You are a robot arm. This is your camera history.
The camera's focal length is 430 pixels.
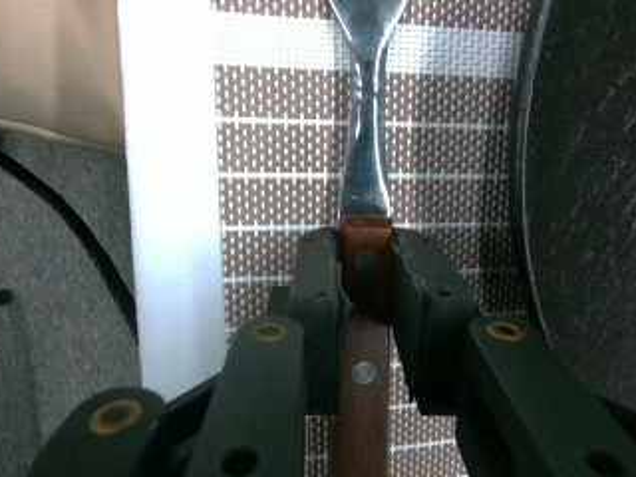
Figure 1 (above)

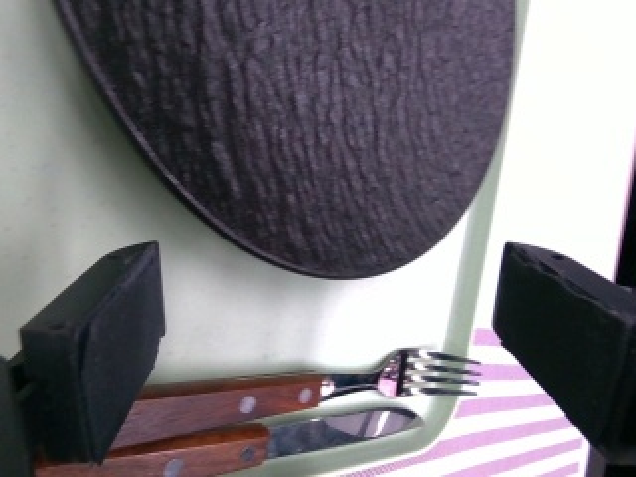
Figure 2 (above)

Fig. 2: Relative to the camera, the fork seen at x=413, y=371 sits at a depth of 0.221 m.
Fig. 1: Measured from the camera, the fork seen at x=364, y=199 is 0.104 m away.
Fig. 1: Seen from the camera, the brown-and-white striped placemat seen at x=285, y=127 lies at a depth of 0.102 m.
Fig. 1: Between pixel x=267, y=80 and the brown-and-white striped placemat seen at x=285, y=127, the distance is 0.011 m.
